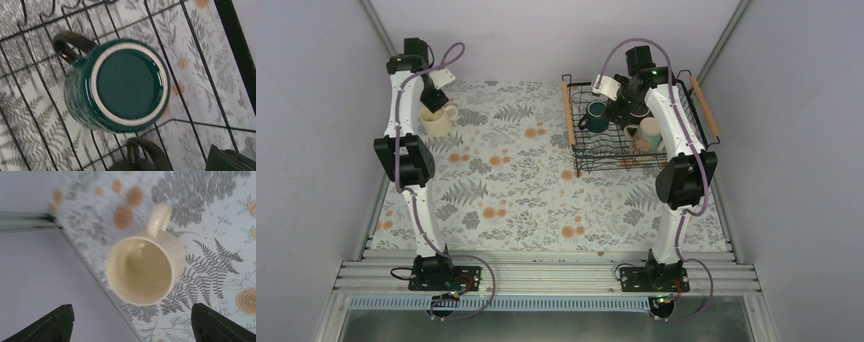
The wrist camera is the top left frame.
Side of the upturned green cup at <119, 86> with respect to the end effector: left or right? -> Easy: right.
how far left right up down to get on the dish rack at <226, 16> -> 10 centimetres right and 3 centimetres up in the end effector's frame.
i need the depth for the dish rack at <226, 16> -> Around 20 centimetres.
